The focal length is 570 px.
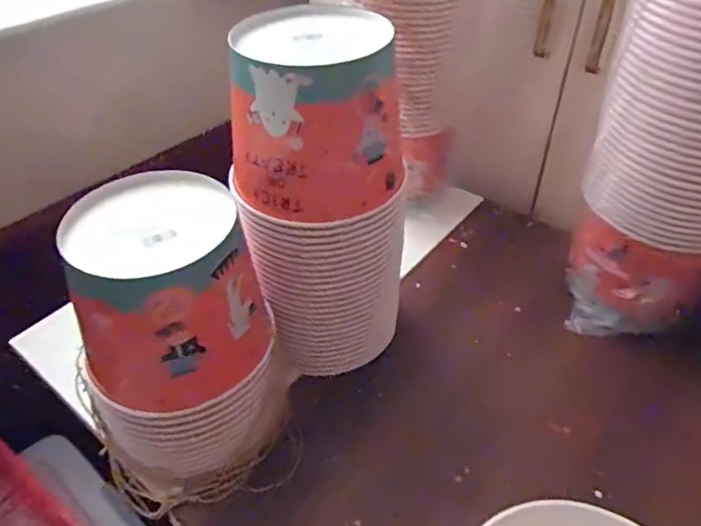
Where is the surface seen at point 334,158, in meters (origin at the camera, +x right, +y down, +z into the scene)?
(-0.013, -0.086, 0.455)

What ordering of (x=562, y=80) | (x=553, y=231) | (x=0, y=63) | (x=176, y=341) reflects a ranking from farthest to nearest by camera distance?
(x=553, y=231) > (x=562, y=80) > (x=0, y=63) > (x=176, y=341)

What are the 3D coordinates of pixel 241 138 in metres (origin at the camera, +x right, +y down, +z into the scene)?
(-0.092, -0.106, 0.469)

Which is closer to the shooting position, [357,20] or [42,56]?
[357,20]

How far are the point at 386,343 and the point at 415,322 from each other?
5.2 centimetres

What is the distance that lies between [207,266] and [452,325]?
1.202 feet

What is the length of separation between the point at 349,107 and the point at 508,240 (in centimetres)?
42.5

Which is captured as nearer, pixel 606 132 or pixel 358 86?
pixel 358 86

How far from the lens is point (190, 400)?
46.7cm

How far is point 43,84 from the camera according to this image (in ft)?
2.457

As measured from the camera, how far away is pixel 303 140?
441 mm

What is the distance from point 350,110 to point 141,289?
0.205 meters

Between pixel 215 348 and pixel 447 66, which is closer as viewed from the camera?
pixel 215 348

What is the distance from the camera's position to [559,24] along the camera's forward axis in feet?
2.283

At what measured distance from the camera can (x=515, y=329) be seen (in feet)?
2.256

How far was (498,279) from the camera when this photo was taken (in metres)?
0.738

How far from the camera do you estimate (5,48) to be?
26.13 inches

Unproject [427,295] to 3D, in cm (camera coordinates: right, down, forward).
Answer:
(9.4, 3.7, 71.0)

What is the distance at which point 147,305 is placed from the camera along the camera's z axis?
397 millimetres

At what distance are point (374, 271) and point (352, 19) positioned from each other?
9.48 inches

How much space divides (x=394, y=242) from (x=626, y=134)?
0.783 ft

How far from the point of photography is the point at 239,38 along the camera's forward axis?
45.3 cm

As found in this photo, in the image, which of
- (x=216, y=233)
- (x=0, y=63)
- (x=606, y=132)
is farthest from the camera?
(x=0, y=63)
